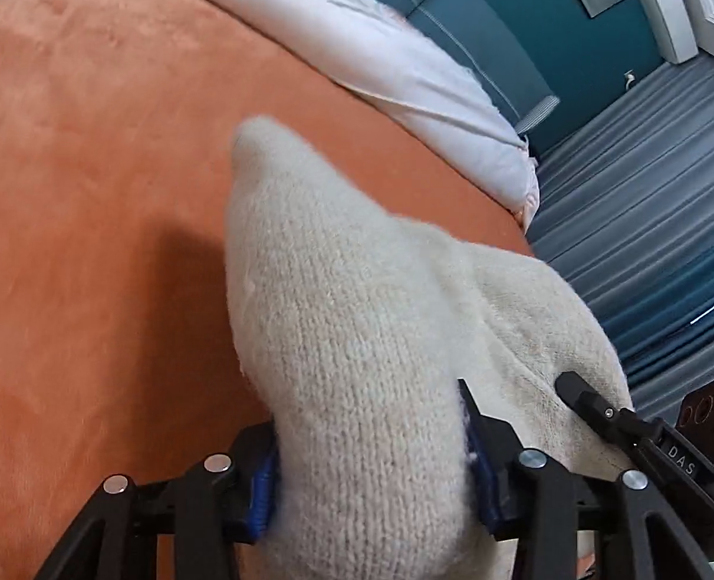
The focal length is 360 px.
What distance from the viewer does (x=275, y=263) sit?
0.111 m

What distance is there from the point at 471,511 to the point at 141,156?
35.4cm

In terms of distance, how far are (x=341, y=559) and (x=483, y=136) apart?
4.222ft

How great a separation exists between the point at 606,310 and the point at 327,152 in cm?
160.2

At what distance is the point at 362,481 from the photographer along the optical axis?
0.251ft

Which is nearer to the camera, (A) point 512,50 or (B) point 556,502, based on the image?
(B) point 556,502

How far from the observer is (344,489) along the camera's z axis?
0.246ft

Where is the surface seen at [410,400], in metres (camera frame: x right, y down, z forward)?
(0.014, 0.029, 0.090)

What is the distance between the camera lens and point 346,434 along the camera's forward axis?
8.3 centimetres

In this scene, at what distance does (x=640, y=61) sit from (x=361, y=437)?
2780 millimetres

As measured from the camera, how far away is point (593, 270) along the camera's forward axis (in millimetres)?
1583

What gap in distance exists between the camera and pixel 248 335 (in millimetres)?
102

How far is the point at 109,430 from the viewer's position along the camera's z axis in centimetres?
16.4

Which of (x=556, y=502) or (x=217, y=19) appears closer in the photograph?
(x=556, y=502)

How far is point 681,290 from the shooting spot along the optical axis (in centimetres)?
119.2

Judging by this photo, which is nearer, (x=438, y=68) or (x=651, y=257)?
(x=438, y=68)

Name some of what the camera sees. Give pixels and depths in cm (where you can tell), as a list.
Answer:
- plush orange bedcover (50, 245)
- cream knitted garment (374, 339): 9.8 cm

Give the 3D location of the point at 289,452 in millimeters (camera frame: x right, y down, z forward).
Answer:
(-17, 40, 83)
